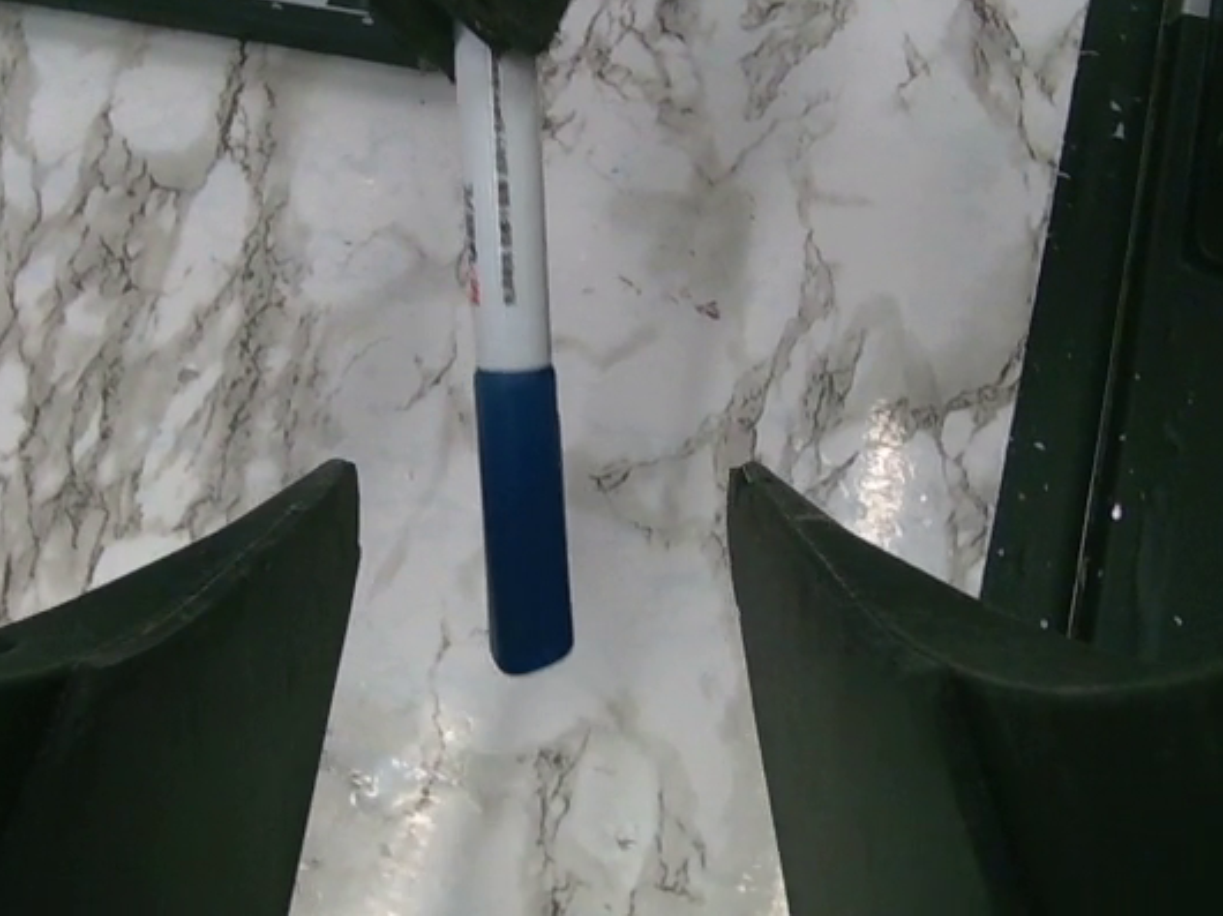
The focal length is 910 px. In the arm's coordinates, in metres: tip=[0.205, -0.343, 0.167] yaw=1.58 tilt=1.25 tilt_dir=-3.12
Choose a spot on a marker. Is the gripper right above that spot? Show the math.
Marker: pixel (527, 582)
Going straight down, the gripper lands at: (544, 486)
Error right in the picture ≈ 0.000 m
Error up in the picture ≈ -0.019 m
Picture right, in the arm's axes = (cos(yaw), sin(yaw)) = (cos(1.58), sin(1.58)) = (-0.009, 1.000)
Picture up, in the arm's axes = (-sin(yaw), cos(yaw)) = (-1.000, -0.009)
Move = error right × picture right + error up × picture up = 0.000 × (-0.009, 1.000) + (-0.019) × (-1.000, -0.009) = (0.019, 0.000) m
Target = tip + move = (0.205, -0.343) + (0.019, 0.000) = (0.224, -0.343) m
Distance to move = √(0.019² + 0.000²) = 0.019 m
Lined up (within 0.02 m)? 0.019 < 0.02, so yes
